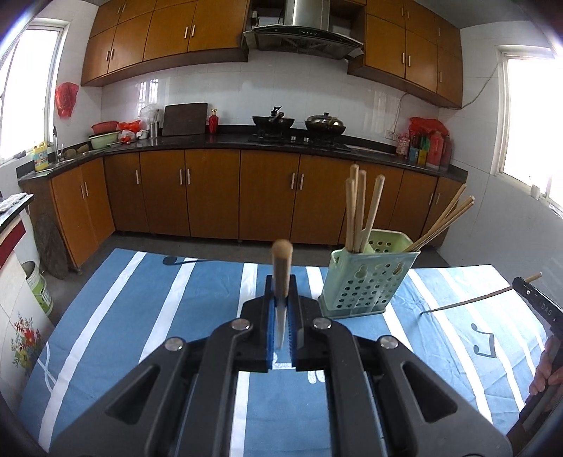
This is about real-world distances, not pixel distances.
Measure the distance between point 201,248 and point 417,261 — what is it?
69.76 inches

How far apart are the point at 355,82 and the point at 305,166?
41.28 inches

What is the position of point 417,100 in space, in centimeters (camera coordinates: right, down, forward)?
(136.3, -129.2, 155.3)

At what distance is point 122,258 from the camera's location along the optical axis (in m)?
0.393

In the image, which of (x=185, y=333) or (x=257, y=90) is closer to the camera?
(x=185, y=333)

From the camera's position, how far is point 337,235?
1599 millimetres

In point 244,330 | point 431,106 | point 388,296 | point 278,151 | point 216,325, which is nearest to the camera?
point 244,330

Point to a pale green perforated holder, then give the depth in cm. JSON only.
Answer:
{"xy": [369, 281], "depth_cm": 29.8}

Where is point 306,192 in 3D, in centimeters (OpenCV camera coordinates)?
(16.7, -24.8, 141.5)

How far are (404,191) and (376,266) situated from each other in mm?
1433

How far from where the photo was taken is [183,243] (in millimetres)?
1547

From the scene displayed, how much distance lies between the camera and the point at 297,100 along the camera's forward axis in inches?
62.81

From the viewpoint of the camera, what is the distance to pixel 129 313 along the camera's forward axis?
0.279 meters

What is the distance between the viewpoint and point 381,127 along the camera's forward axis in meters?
1.706

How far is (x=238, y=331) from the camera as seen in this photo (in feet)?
0.229

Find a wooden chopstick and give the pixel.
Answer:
(281, 261)

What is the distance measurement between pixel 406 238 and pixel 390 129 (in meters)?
1.895

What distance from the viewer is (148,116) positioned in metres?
1.488

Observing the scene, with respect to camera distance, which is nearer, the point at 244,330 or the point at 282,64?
the point at 244,330
